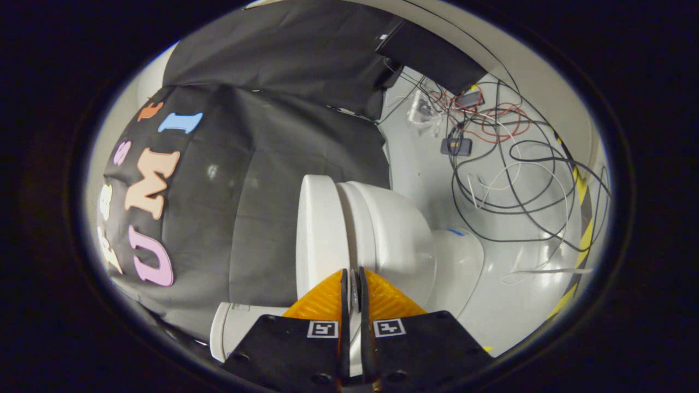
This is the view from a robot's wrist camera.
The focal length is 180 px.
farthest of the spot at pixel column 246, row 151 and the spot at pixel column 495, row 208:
the spot at pixel column 246, row 151
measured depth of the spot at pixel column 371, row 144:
95cm
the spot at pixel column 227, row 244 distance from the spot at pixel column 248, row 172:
36cm
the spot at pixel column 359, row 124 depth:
96cm
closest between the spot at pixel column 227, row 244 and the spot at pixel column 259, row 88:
the spot at pixel column 227, row 244
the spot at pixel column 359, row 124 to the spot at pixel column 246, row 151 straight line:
65cm
